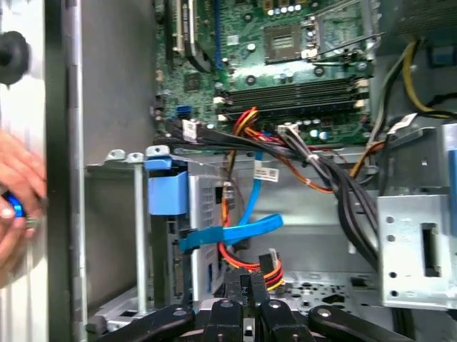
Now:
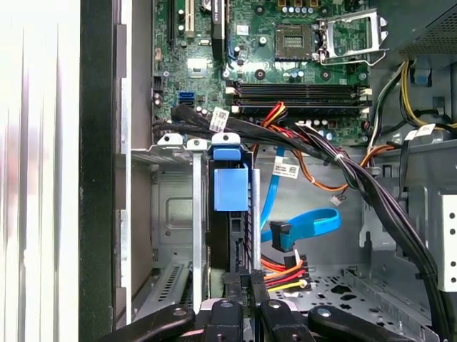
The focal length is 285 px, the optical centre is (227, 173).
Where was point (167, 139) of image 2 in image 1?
[113, 154]
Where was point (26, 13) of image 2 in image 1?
hidden
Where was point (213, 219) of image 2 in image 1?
[153, 222]
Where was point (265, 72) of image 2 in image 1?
[255, 77]
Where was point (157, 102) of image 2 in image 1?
[158, 118]
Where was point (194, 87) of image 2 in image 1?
[191, 101]
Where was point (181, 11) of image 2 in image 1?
[174, 34]
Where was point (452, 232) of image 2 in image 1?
[391, 239]
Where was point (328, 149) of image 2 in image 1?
[301, 150]
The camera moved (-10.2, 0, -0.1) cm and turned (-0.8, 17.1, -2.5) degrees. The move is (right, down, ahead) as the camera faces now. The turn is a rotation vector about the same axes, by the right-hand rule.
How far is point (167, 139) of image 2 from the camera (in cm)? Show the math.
Same point in image 1: (113, 154)
Lens distortion: small
Corrected for the turn = (113, 154) rotated by (0.8, -17.1, 2.5) degrees = (-2, 138)
Shift in x = -2 - 167 = -169 px
Pixels from centre = -2 - 227 = -229 px
Depth = (focal length * move right - pixels from centre * move ahead) / shift = (285 * (-10.2) - (-229) * (-0.1)) / (-169) = (-2907 - 22.9) / (-169) = -2929.9 / (-169) = 17.3 cm
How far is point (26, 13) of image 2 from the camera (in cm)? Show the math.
Same point in image 1: hidden, so can't triangulate
Estimated depth ~ 32.8 cm
